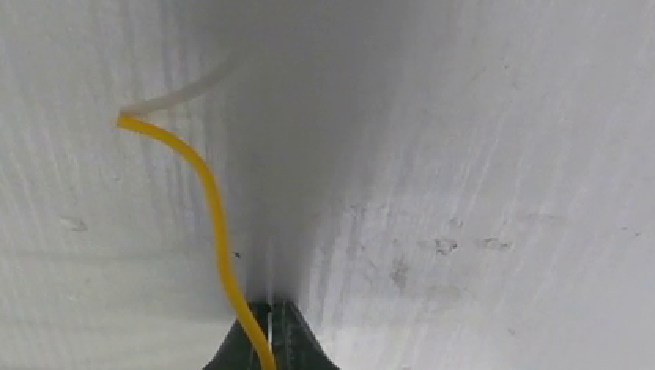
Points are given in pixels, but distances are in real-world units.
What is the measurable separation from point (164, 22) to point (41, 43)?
1.9cm

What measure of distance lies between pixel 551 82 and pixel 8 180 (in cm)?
9.2

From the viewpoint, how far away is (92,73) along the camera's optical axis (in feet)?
0.327

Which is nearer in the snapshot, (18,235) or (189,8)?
(189,8)

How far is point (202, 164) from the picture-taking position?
114 mm

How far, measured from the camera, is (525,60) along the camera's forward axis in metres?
0.100

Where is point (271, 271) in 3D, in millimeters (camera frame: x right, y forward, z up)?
(-12, 136, -17)

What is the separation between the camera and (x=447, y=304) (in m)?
0.146

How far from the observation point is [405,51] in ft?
0.324

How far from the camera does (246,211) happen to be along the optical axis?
123mm

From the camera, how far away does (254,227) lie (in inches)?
4.96

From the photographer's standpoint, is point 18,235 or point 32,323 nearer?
point 18,235

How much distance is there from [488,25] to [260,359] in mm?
59

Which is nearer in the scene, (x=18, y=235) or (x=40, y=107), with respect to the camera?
(x=40, y=107)

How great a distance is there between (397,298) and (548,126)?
0.169 feet

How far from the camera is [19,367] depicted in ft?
0.537

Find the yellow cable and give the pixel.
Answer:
(214,219)

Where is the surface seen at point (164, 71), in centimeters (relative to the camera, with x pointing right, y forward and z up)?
(-2.5, 10.0, 1.7)
